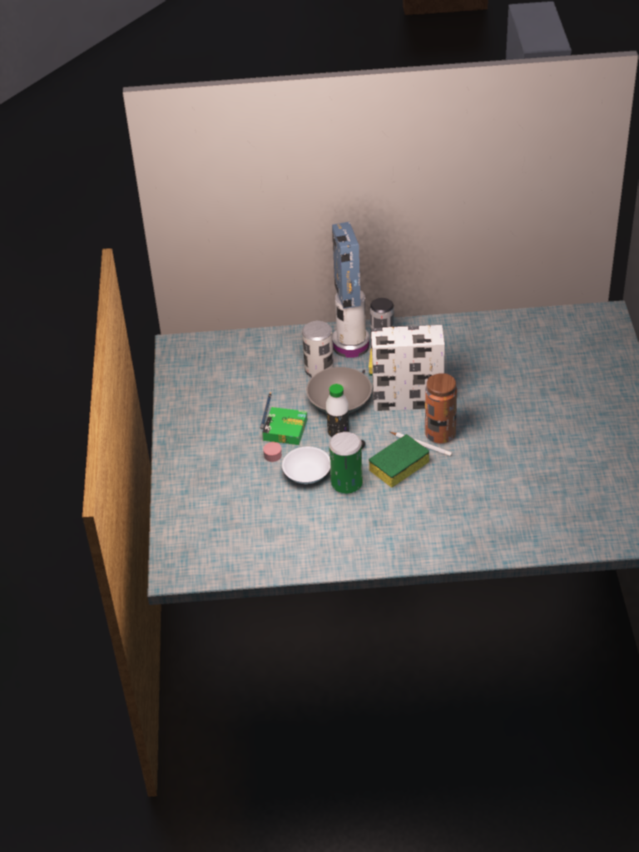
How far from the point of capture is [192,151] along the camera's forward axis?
3.293 meters

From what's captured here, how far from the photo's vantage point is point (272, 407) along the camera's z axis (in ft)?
10.371

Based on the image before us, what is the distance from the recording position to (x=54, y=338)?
14.716 feet

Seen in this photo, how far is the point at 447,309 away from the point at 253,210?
0.580 meters

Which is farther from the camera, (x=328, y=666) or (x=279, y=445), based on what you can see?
(x=328, y=666)

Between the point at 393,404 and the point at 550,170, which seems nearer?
the point at 393,404

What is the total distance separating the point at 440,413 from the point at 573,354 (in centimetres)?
43.3

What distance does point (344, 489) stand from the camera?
298.9 cm

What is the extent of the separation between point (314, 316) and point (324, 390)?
0.477 m

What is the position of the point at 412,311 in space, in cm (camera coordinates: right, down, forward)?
(23.4, -28.9, 366.1)

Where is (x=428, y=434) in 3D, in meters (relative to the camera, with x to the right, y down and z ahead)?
(0.231, 0.019, 3.091)

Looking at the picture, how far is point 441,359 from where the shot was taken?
3.073m

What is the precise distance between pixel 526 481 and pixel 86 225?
2389 millimetres

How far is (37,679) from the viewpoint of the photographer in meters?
3.559

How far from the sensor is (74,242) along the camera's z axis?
4.835m

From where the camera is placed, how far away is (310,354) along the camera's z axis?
126.35 inches

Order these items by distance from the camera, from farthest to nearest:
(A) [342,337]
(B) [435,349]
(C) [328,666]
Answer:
1. (C) [328,666]
2. (A) [342,337]
3. (B) [435,349]

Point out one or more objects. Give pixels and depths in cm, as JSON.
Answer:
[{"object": "box", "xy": [284, 426], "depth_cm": 311.6}, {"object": "pencil", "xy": [427, 445], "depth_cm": 308.3}]
